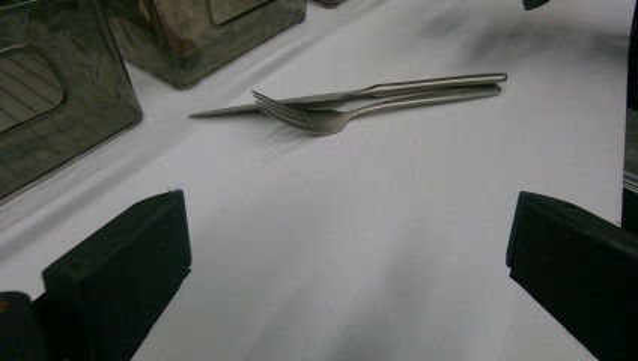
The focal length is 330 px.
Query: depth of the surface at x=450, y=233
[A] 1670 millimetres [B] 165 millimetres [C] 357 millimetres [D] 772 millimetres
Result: [B]
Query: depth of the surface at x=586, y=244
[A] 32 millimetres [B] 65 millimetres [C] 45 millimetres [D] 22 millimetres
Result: [B]
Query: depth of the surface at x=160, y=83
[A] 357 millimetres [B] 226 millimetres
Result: [B]
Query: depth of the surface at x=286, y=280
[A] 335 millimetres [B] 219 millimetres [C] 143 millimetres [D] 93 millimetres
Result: [C]
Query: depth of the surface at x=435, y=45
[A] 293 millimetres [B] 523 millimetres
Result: [A]
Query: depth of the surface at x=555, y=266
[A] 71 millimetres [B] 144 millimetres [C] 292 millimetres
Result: [A]
